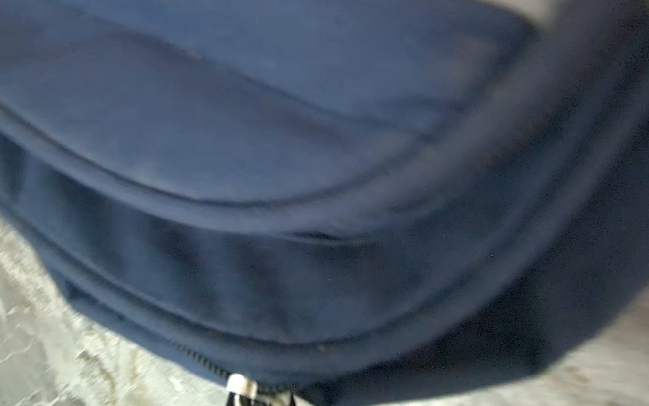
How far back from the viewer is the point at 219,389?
20.0cm

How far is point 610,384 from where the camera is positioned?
0.525 ft

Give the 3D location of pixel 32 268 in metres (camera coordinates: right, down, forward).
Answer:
(-0.257, 0.055, 0.246)

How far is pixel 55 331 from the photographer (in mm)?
237

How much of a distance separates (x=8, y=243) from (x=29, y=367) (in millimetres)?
108

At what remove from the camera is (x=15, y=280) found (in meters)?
0.252

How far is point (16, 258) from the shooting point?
0.252 m

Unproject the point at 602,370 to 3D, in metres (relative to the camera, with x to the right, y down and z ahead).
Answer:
(0.110, 0.064, 0.160)

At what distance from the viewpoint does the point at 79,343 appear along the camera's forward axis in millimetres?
230

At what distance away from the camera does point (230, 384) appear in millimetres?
83

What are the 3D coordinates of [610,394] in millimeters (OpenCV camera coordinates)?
(112, 72, 160)

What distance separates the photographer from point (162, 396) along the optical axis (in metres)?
0.210

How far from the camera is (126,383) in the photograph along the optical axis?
0.218 meters
